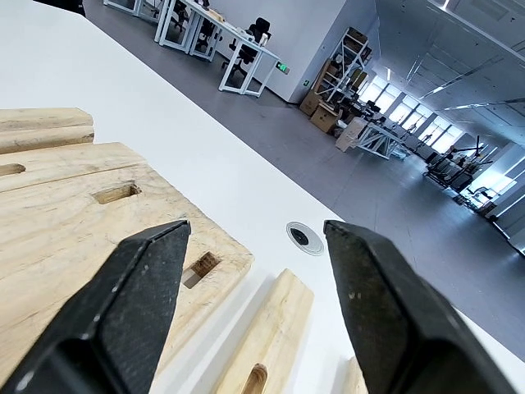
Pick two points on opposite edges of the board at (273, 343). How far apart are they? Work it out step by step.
Real span: about 3.6 cm
Endpoints: (248, 329), (294, 355)
Apparent span = sqrt((294 - 248)^2 + (355 - 329)^2) = 53 px
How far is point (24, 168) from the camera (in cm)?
17.0
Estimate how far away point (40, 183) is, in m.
0.165
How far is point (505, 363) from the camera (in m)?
0.344
